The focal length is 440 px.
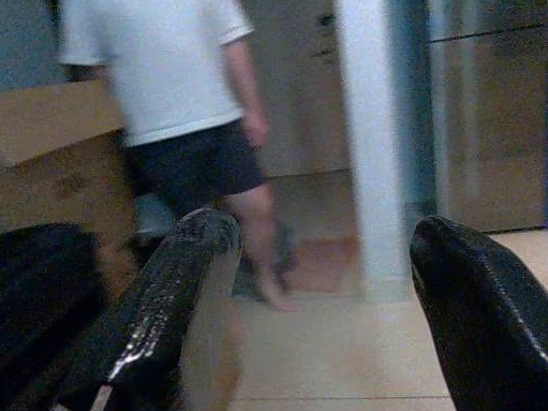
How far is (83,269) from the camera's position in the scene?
89.5cm

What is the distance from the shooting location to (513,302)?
0.218ft

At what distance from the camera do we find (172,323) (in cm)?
6.7

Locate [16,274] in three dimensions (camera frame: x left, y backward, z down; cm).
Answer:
(46.9, -81.9, 12.5)

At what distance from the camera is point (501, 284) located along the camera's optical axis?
0.07 m

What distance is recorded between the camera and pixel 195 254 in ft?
0.24

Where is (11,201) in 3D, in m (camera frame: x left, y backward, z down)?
(0.572, -0.975, -0.010)

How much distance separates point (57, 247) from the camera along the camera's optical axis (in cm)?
87.0

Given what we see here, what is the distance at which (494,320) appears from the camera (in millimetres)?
67

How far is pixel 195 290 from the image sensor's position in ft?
0.23

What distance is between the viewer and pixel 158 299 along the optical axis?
0.07 metres
